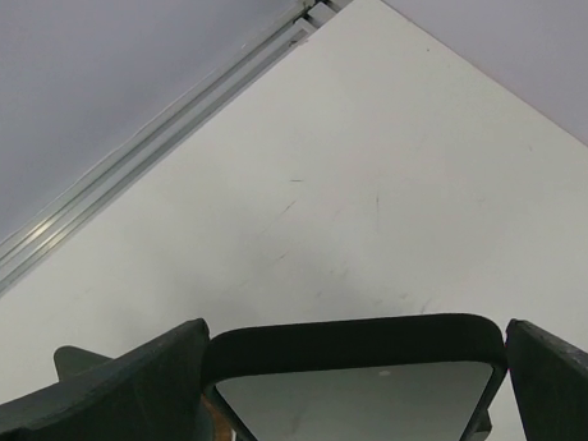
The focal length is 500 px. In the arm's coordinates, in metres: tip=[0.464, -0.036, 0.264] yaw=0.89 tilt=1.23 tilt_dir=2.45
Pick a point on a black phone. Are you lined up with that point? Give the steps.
Black phone: at (357, 407)
Where the gripper would land if lowered straight down: (352, 406)
Offset right in the image ≈ 0.000 m
Offset up in the image ≈ -0.023 m
Image right, in the arm's axes = (cos(yaw), sin(yaw)) = (cos(0.89), sin(0.89)) = (0.629, 0.777)
Image up, in the arm's axes = (-sin(yaw), cos(yaw)) = (-0.777, 0.629)
Move = offset right * image right + offset up * image up = 0.000 * (0.629, 0.777) + (-0.023) * (-0.777, 0.629) = (0.018, -0.014) m
Target = tip + move = (0.464, -0.036) + (0.018, -0.014) = (0.482, -0.050) m
Distance to move = sqrt(0.018^2 + (-0.014)^2) = 0.023 m
Lined up (within 0.02 m)? 0.023 >= 0.02, so no
